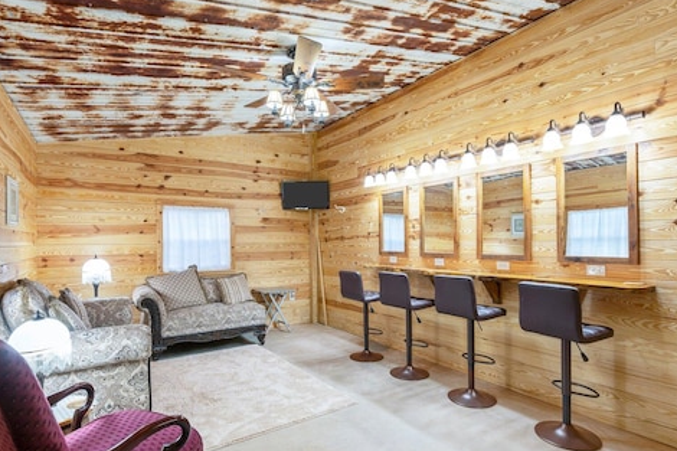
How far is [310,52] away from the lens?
2962mm

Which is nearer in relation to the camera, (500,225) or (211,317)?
(500,225)

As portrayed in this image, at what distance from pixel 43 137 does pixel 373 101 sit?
3781 mm

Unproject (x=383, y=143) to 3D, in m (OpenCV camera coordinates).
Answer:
(0.54, -0.98, 5.08)

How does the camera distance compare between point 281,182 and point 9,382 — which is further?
point 281,182

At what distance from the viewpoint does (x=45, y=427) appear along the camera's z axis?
1266mm

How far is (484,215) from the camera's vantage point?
12.5ft

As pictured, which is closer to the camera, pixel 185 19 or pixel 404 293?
pixel 185 19

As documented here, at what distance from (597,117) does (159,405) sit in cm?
392

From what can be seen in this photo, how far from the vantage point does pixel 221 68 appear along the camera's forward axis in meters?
3.27

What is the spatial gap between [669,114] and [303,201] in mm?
4295

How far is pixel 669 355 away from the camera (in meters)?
2.58

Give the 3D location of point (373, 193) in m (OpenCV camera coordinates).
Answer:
(0.44, -0.39, 5.25)

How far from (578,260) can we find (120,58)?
3625mm

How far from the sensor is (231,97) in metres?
4.23

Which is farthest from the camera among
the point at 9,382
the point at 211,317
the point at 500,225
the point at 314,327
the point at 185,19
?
the point at 314,327

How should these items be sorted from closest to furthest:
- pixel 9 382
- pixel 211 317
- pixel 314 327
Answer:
pixel 9 382 → pixel 211 317 → pixel 314 327

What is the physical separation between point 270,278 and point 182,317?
1713 millimetres

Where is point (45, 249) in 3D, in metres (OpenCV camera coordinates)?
(-3.39, 0.29, 4.80)

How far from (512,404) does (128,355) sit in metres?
2.89

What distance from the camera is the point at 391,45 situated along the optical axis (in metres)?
3.55

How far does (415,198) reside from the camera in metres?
4.60

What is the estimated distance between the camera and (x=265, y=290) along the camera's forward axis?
233 inches
